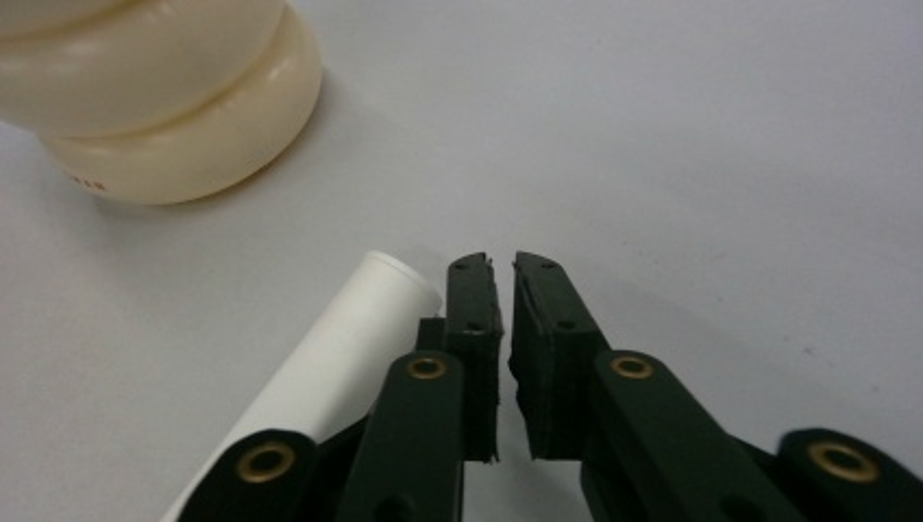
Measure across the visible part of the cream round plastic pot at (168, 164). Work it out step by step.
Actual span ≈ 8.9 cm
Edge pixels: (85, 187), (321, 64)
Apparent span = √((321 - 85)² + (187 - 64)²) = 266 px
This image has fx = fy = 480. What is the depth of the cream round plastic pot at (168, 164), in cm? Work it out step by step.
Distance = focal length × actual span / apparent span = 480 × 8.9 / 266 = 16.1 cm
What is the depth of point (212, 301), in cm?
14.7
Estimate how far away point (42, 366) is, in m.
0.14
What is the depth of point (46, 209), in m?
0.18
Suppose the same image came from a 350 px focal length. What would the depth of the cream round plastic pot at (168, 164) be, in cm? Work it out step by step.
Distance = focal length × actual span / apparent span = 350 × 8.9 / 266 = 11.7 cm
